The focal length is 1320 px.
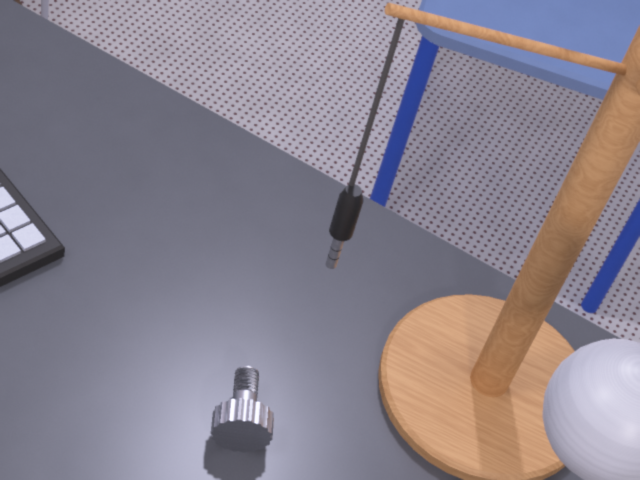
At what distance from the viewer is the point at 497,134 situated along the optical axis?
7.768 feet

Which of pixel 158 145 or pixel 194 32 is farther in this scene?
pixel 194 32

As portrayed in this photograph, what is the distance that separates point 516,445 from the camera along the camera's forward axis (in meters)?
0.855

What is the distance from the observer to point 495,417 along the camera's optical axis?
86.6 cm

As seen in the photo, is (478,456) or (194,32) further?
(194,32)

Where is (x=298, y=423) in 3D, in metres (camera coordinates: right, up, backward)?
(-0.014, -0.118, -0.852)

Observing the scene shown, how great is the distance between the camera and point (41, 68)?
39.79 inches

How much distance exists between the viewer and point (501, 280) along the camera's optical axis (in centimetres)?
96.0

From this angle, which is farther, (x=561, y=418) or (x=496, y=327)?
(x=496, y=327)

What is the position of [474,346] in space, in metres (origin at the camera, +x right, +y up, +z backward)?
(0.105, -0.073, -0.900)

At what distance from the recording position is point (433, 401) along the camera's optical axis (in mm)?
865

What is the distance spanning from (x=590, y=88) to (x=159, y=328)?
3.523 ft

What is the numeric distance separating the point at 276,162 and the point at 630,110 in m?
0.374

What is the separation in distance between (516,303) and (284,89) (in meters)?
1.576

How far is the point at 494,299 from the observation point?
0.929 m

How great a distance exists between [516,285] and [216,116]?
31.4 cm

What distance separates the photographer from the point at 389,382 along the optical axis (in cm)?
86.8
